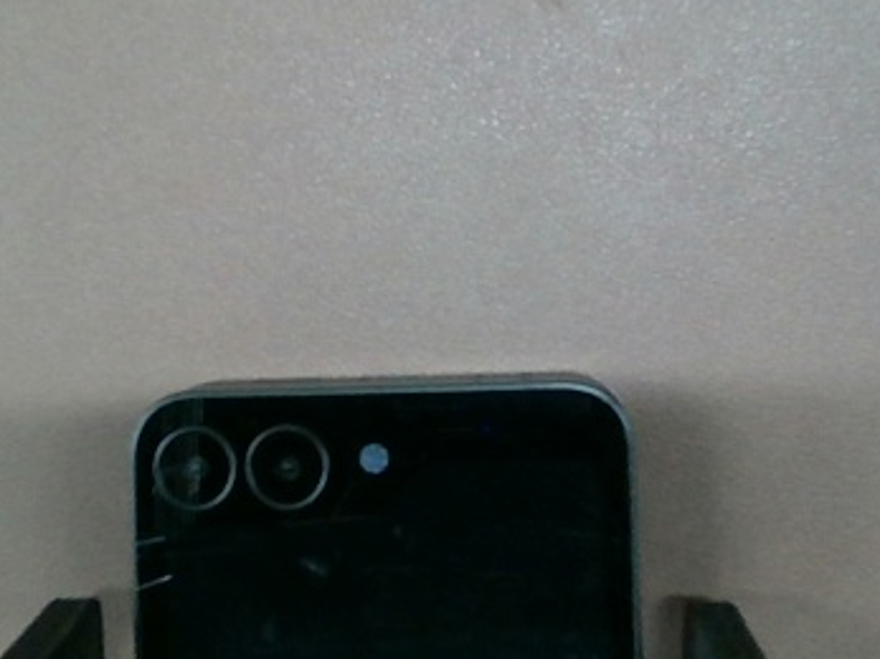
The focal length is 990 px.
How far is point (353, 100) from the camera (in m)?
0.151
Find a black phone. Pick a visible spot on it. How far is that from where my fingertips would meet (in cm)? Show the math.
Where the fingertips would meet: pixel (395, 623), depth ≈ 16.4 cm
Black phone: pixel (389, 609), depth ≈ 13.4 cm
Forward = object depth - fingertip depth = 13.4 - 16.4 = -3.0 cm
Right of the fingertips ≈ 0.1 cm
Down from the fingertips ≈ -1.3 cm
Total distance = √(forward² + right² + down²) = √((-3.0)² + 0.1² + (-1.3)²) = 3.3 cm
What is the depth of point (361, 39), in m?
0.151
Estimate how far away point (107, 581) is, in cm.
15.2
